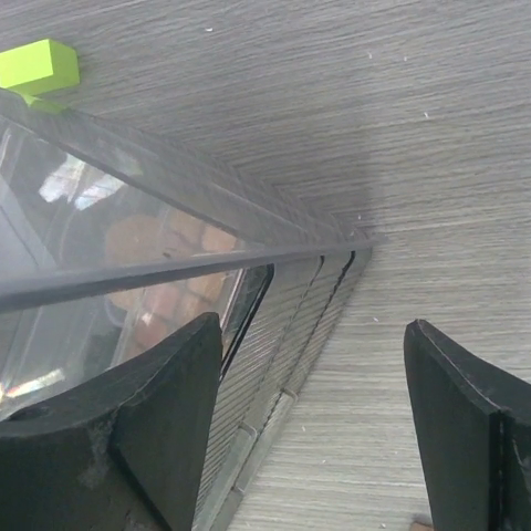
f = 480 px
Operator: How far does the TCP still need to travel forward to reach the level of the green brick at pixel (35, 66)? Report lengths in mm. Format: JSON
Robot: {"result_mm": 232}
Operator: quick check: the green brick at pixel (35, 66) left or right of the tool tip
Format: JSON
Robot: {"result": "left"}
